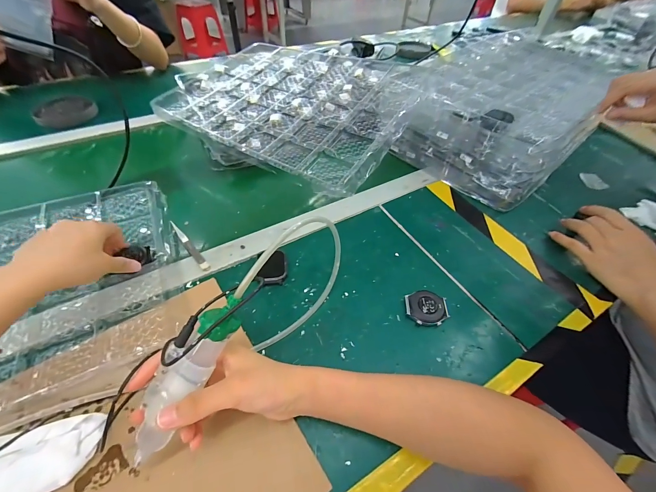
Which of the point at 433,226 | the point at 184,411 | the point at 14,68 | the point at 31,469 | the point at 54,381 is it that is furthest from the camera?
the point at 14,68

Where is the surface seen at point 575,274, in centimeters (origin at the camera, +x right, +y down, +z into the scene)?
(35.2, 4.0, 39.9)

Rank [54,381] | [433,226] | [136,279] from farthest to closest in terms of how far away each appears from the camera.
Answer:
1. [433,226]
2. [136,279]
3. [54,381]

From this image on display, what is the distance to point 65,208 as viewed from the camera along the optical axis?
43.9cm

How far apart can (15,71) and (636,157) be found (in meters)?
1.485

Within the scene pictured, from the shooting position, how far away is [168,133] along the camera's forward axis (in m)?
0.610

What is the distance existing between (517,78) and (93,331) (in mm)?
818

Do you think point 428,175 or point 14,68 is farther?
point 14,68

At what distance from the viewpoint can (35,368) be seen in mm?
289

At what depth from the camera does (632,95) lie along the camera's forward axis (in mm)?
440

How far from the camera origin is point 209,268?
379mm

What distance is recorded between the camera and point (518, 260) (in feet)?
1.342

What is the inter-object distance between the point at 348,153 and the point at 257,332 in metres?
0.283

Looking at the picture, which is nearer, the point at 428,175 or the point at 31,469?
the point at 31,469

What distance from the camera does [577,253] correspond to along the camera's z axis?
39.6 centimetres

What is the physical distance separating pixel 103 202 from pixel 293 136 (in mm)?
319

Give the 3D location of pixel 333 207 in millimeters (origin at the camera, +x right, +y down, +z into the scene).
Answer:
(8, -63, 459)

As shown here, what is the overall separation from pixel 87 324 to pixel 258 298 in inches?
7.50

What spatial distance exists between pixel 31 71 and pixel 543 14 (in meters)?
1.656

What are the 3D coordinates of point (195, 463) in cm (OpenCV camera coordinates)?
(-11.5, 19.0, 24.4)

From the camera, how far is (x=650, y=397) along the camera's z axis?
0.447 m

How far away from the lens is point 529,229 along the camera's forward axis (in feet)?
1.468

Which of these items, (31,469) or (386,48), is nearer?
(31,469)
